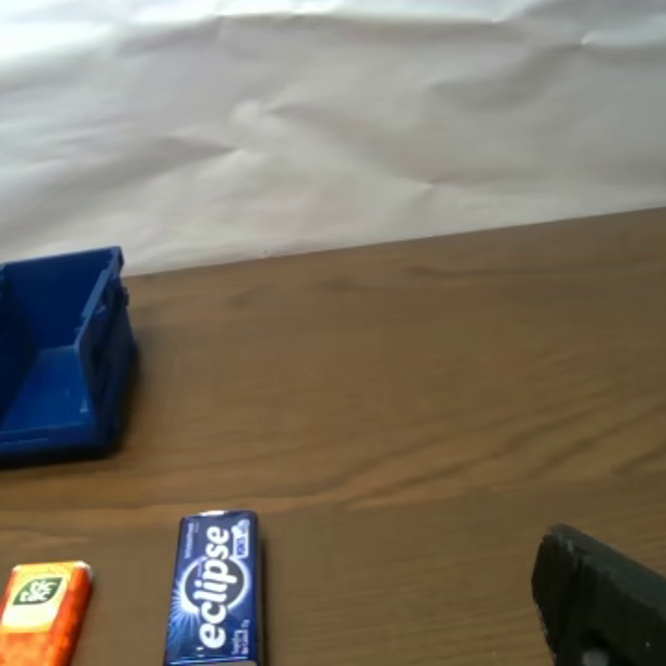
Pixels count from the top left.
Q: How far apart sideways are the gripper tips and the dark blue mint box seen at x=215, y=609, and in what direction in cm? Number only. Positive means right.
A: -1.8
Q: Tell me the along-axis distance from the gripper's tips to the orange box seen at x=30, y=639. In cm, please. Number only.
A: 9.4
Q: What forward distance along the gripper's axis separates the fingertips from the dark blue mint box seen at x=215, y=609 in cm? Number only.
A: 9.8
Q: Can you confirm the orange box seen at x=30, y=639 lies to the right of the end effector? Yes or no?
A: No.
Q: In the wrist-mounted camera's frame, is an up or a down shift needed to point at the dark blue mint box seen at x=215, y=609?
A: down
